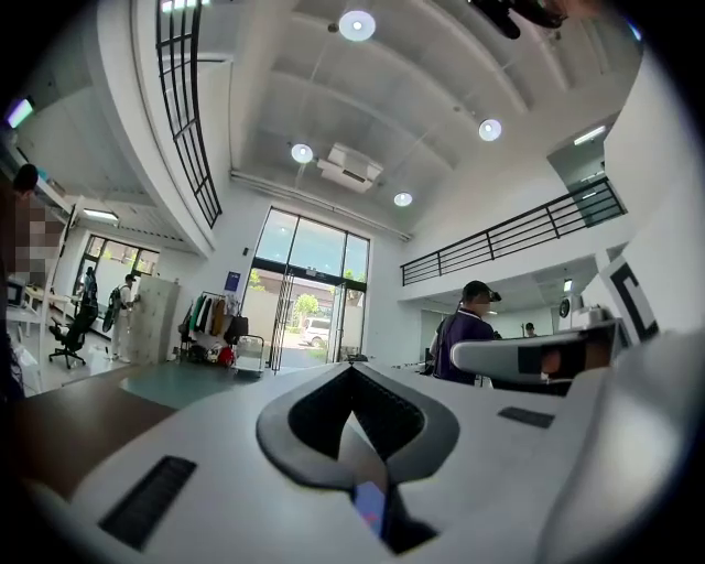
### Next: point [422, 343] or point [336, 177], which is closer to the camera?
point [336, 177]

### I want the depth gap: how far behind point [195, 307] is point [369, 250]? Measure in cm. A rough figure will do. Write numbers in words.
two hundred eighty-six centimetres

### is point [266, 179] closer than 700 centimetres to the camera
yes

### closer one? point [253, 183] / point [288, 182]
point [253, 183]

